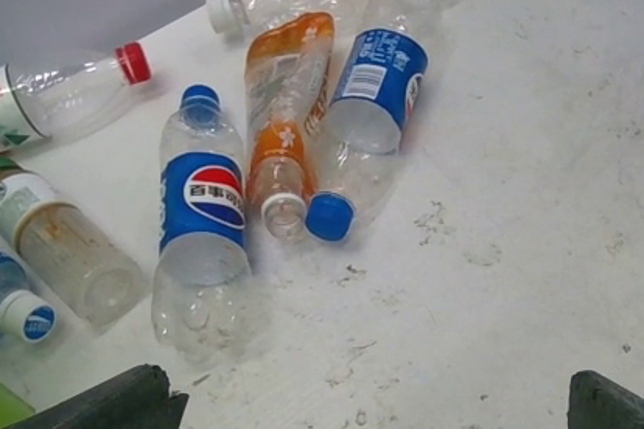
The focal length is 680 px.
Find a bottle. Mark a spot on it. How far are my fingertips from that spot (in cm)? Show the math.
Where the fingertips would meet: pixel (366, 382), depth ≈ 14.9 cm
Bottle: pixel (47, 230), depth ≈ 45.7 cm
Forward = object depth − fingertip depth = 45.7 − 14.9 = 30.8 cm
Right of the fingertips ≈ -22.9 cm
Down from the fingertips ≈ -6.8 cm
Straight-line distance = √(forward² + right² + down²) = √(30.8² + (-22.9)² + (-6.8)²) = 39.0 cm
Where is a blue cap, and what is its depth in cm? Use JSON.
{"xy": [332, 212], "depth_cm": 44.9}
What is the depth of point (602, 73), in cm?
53.3
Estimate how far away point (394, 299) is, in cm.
45.6
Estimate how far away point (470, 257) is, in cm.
46.5
